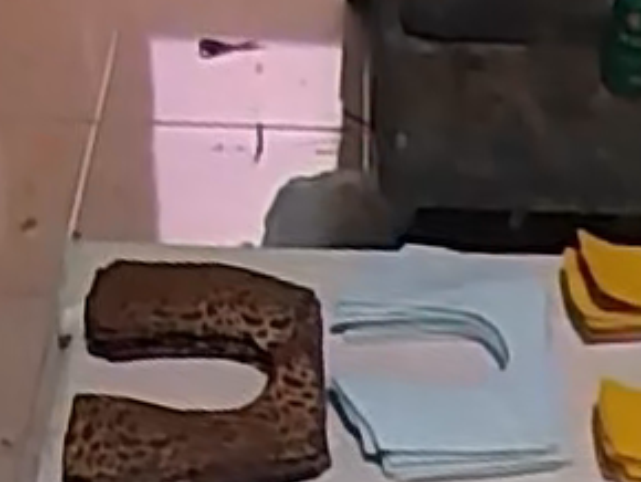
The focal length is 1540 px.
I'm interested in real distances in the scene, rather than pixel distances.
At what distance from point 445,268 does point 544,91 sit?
26.6 cm

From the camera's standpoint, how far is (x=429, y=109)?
1167mm

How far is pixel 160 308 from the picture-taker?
2.819ft

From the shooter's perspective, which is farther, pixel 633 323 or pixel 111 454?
pixel 633 323

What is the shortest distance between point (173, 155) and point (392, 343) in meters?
1.762

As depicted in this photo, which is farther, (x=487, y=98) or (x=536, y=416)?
(x=487, y=98)

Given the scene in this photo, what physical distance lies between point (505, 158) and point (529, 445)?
0.831 ft

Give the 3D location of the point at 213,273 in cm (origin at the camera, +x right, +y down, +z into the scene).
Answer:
(-6.2, 1.9, 88.7)

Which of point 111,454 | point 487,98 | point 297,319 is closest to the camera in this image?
point 111,454

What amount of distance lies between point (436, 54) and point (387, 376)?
1.188ft

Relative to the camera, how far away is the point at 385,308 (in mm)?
880

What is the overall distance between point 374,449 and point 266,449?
0.194ft

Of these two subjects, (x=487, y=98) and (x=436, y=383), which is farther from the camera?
(x=487, y=98)

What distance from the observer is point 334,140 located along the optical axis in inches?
95.99

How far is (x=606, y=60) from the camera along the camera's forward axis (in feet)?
3.602

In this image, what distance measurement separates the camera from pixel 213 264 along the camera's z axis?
2.977 feet

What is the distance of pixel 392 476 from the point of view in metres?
0.806

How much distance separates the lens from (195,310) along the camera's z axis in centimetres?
85.6

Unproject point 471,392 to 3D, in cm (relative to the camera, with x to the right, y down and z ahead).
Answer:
(8.3, 8.3, 85.4)

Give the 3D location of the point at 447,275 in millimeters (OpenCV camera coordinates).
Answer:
(73, 20, 891)

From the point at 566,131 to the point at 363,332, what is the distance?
279mm

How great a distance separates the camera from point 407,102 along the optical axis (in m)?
1.184

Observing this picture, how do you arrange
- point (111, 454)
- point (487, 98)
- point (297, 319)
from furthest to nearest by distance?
point (487, 98) → point (297, 319) → point (111, 454)
